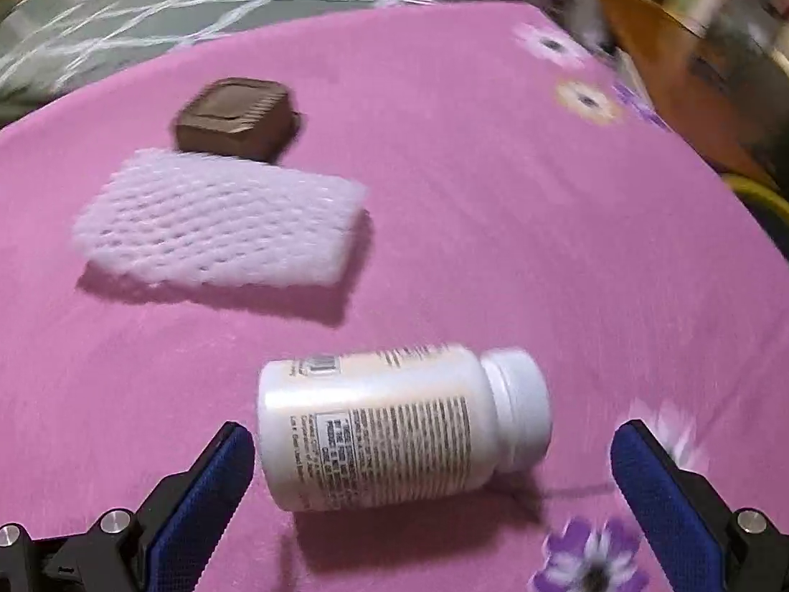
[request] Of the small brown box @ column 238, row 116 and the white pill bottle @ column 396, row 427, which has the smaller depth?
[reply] Pretty sure it's the white pill bottle.
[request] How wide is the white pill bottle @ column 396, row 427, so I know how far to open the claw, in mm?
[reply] 46 millimetres wide.
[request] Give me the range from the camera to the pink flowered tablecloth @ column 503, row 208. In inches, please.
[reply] Approximately 9.1 inches.
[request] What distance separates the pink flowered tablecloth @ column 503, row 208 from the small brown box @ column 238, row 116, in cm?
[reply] roughly 15.6 centimetres
